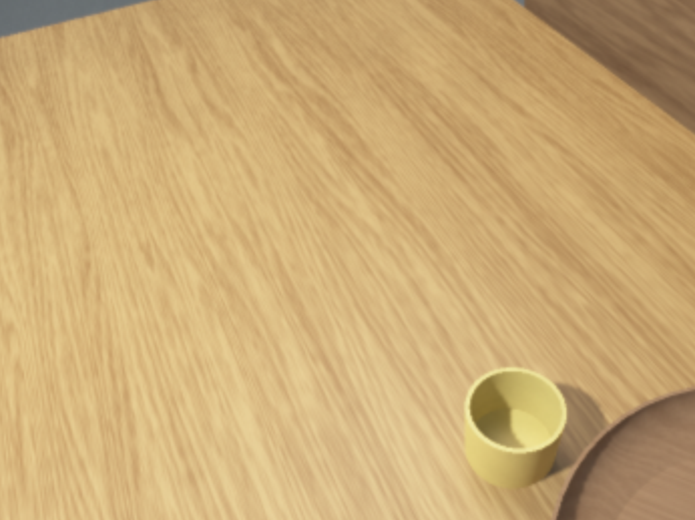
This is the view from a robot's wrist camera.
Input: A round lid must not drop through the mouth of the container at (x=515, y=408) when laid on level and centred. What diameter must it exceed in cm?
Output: 4.3 cm
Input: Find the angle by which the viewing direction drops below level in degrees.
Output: 44 deg
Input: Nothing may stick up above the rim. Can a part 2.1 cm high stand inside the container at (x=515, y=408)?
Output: Yep
